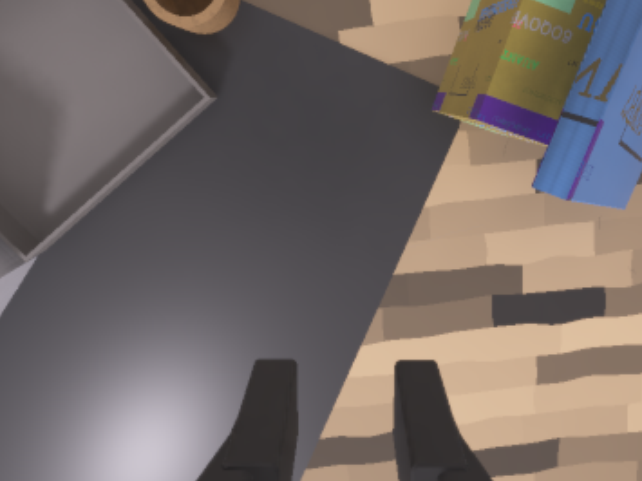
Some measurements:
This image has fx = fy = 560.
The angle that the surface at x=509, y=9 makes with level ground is 90 degrees.
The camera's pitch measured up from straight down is 16 degrees.
